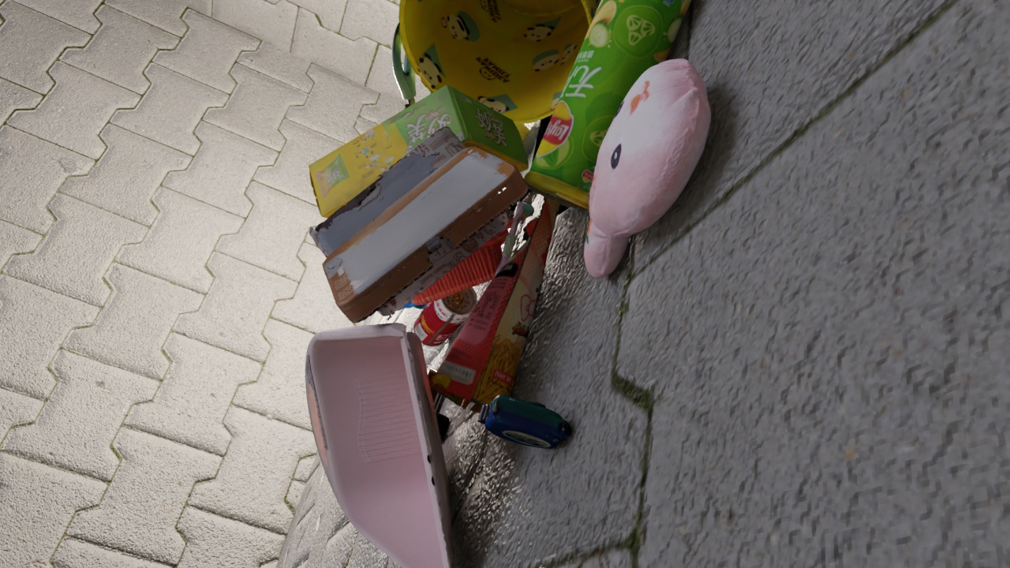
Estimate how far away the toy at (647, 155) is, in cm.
49.2
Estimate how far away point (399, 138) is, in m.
0.82
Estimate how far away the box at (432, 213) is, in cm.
67.6
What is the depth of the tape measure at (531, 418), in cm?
50.0
